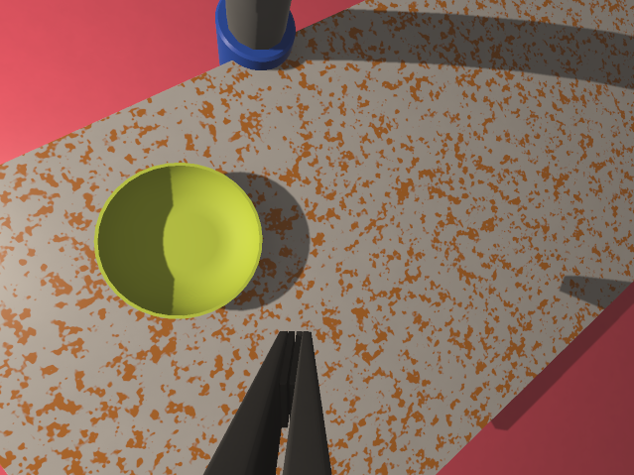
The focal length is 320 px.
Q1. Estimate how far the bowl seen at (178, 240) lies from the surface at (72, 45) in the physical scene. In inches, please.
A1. Looks like 47.9 inches.

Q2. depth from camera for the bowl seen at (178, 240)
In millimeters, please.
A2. Roughly 334 millimeters from the viewpoint.

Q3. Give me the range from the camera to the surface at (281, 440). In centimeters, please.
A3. 34.8 centimeters, roughly.

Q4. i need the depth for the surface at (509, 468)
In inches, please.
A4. Depth: 54.1 inches.

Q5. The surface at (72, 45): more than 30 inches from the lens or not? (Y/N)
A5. Y

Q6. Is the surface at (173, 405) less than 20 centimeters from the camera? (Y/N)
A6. N

